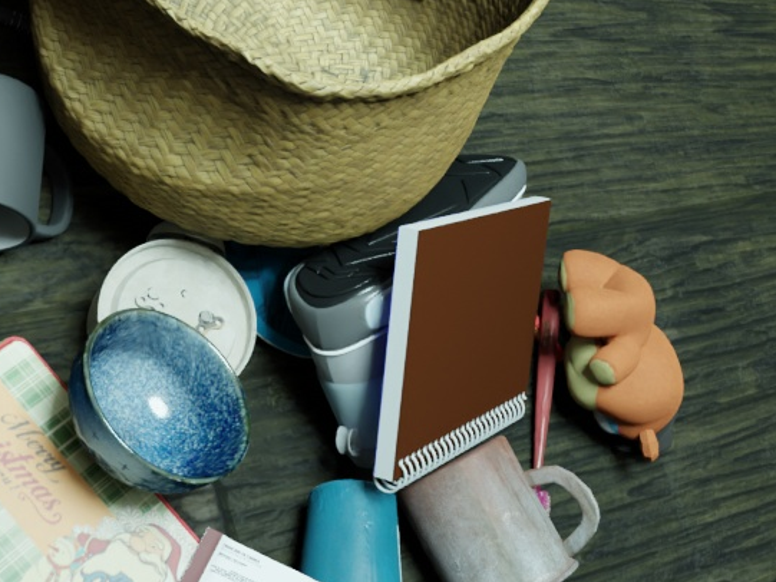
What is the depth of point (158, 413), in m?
0.740
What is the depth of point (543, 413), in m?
1.004
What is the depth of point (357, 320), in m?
0.900
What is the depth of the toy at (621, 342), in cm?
101.4
